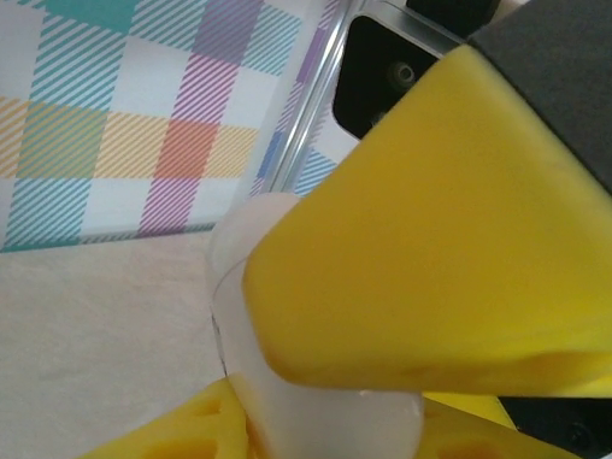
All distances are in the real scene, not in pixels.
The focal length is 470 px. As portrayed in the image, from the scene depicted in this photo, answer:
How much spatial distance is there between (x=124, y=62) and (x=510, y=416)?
0.55 meters

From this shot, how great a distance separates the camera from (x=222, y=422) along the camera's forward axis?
7.1 centimetres

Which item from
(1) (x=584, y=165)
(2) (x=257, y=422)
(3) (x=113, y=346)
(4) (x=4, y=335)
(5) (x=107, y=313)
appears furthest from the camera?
(5) (x=107, y=313)

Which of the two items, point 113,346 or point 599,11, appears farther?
point 113,346

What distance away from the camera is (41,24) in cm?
45.3

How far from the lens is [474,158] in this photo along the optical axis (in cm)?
4.6

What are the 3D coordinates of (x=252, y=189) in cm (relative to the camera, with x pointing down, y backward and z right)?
(-7.0, -84.5, -9.5)

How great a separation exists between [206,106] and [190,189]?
0.435 feet

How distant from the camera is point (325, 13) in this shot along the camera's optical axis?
2.414 ft

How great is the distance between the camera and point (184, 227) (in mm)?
759

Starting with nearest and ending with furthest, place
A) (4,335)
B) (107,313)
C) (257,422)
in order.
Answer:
1. (257,422)
2. (4,335)
3. (107,313)

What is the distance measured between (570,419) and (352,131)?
10.4 centimetres

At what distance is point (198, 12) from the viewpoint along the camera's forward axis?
1.874ft

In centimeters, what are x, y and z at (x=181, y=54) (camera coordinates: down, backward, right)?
(-21.4, -58.6, -15.3)

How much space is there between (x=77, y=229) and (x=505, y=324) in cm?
64.3

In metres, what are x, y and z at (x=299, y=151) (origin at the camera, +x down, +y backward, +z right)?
(-0.134, -0.818, -0.011)

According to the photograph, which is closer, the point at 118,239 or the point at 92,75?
the point at 92,75

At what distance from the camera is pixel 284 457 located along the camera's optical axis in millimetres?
60

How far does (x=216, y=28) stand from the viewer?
603 mm

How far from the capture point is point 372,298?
1.86 inches

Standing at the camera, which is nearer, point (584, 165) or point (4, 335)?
point (584, 165)

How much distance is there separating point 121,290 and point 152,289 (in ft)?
0.13

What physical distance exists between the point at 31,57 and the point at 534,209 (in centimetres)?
53.5
